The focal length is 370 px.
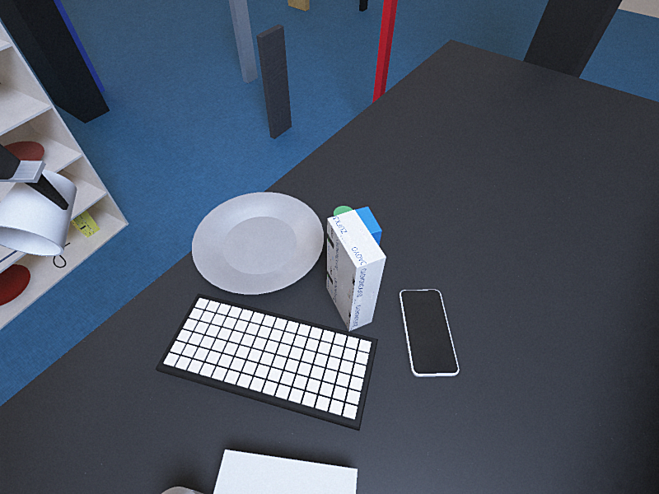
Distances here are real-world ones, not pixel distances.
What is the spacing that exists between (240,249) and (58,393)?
1.101 ft

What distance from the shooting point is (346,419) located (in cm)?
49.1

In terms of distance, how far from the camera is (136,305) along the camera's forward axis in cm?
60.6

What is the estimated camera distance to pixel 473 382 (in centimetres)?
53.6

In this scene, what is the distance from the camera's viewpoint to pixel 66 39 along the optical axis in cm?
193.5

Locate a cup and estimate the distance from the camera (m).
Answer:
(36,218), 0.408 m

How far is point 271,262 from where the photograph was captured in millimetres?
657

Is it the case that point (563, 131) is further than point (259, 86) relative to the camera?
No

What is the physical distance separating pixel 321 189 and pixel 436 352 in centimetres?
39.9

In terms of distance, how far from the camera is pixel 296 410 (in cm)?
49.9

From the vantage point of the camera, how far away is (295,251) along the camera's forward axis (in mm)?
672

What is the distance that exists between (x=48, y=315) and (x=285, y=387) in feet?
4.58

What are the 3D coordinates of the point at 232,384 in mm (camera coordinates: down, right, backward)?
(193, -135, -517)

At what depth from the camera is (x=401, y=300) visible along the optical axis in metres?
0.61

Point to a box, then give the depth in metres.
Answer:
(352, 268), 0.456 metres

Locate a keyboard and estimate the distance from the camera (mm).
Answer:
[273, 360], 539 mm

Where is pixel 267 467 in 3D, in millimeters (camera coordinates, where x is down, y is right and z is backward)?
(256, -72, -430)

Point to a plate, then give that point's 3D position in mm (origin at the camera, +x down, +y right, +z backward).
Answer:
(257, 243), at (-7, -133, -683)

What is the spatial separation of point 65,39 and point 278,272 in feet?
7.05

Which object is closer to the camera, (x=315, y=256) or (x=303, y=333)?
(x=303, y=333)

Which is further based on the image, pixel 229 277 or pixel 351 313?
pixel 229 277
